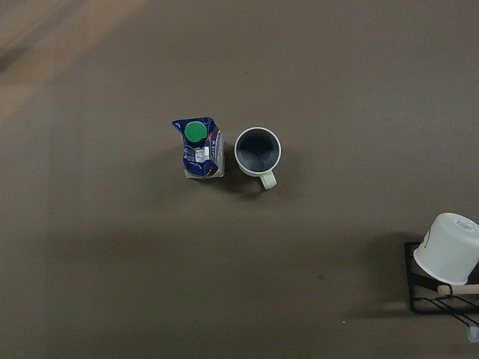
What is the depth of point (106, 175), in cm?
85.3
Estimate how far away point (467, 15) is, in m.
0.885
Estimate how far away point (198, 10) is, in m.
0.889
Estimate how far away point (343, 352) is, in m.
0.816
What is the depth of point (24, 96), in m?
0.874
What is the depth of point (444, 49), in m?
0.882
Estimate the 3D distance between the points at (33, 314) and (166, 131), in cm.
42.7
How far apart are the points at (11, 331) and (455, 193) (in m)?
0.886
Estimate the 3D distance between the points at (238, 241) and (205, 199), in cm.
10.4
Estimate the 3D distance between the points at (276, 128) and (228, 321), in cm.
38.2
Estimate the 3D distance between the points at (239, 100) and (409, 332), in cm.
55.2
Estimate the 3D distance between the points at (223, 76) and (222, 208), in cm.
26.4
